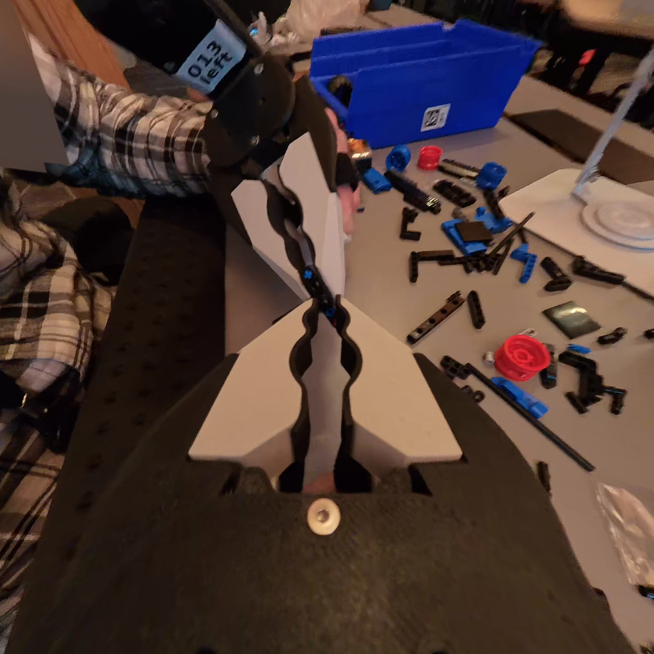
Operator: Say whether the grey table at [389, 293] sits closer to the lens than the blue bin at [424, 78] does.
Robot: yes
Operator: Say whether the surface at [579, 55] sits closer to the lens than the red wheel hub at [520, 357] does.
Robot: no
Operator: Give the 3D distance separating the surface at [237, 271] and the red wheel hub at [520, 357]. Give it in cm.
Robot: 27.1 centimetres
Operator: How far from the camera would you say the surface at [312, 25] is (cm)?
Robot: 67.7 centimetres
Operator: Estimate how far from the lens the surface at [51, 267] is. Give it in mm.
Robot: 225 millimetres
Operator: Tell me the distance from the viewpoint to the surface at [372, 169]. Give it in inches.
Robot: 15.3 inches
